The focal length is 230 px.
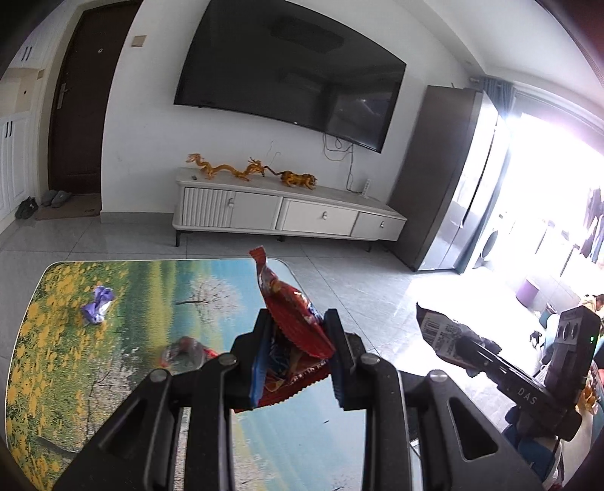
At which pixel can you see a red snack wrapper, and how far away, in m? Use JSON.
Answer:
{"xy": [292, 332], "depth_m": 0.093}

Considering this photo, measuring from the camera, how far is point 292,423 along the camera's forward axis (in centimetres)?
23.9

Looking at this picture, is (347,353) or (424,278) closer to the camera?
(347,353)

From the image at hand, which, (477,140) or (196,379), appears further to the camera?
(477,140)

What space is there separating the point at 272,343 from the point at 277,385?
0.078 ft

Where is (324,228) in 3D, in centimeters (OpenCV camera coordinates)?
(18.6, -18.9, 165.3)

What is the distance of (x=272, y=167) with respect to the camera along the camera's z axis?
1.524m

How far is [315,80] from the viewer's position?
4.006ft

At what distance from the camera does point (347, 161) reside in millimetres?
1741

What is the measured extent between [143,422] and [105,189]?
68.43 inches

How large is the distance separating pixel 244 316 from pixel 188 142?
129.6cm

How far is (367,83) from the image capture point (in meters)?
1.332

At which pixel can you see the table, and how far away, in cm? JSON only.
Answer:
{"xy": [132, 287], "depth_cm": 34.3}

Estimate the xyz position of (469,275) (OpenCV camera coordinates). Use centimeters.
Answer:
(219.8, 27.4, 239.1)

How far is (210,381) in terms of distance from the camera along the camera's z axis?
64 mm

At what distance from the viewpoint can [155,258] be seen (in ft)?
3.664

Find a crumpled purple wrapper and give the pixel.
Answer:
(97, 304)

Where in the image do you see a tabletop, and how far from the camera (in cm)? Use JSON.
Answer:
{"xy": [124, 382], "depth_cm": 20.4}

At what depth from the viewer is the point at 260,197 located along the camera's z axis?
132.9 cm

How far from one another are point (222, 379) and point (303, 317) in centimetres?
4.1

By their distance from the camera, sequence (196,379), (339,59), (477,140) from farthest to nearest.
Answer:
(477,140) > (339,59) > (196,379)
